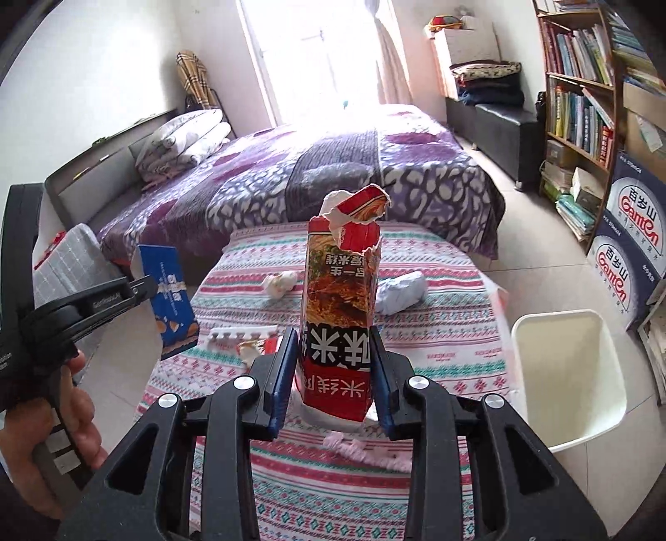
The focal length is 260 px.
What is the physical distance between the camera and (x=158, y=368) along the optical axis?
388mm

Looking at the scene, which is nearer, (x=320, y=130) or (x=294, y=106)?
(x=320, y=130)

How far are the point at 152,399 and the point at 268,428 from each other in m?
0.46

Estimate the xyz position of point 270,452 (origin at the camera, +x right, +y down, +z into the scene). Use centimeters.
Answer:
(-8.0, 23.2, 26.4)

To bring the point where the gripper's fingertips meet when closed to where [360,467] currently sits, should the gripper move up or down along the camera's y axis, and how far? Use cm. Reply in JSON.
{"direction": "down", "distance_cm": 19.1}

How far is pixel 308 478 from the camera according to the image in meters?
0.23

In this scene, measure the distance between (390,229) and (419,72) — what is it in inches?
87.83

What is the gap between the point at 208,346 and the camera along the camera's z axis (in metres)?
0.41

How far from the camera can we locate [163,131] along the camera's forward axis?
122.6cm

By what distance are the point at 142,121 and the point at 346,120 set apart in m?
1.68

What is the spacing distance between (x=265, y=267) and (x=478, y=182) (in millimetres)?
551

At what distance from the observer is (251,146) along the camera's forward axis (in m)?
1.36

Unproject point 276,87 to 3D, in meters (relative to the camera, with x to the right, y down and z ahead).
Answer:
(-0.590, -1.924, 2.128)

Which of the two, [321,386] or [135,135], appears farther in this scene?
[135,135]

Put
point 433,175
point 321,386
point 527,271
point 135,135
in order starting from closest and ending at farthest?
point 321,386 < point 433,175 < point 527,271 < point 135,135

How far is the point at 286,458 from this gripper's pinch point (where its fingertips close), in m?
0.24

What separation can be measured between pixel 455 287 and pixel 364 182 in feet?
1.15

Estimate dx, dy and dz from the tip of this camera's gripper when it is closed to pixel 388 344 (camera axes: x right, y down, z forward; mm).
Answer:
(79, 68, 227)

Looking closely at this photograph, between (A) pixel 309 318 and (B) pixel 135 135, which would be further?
(B) pixel 135 135

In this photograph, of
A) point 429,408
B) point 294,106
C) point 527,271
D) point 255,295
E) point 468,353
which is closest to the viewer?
point 429,408

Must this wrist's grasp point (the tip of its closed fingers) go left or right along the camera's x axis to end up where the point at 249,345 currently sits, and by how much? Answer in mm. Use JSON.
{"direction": "left", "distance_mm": 119}

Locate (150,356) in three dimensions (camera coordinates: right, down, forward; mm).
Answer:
(-698, 325, 763)

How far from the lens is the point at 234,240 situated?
2.222 ft

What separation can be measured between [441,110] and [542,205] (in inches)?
64.25

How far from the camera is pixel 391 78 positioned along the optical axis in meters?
1.81

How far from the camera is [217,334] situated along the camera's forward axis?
420mm

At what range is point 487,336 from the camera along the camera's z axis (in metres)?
0.32
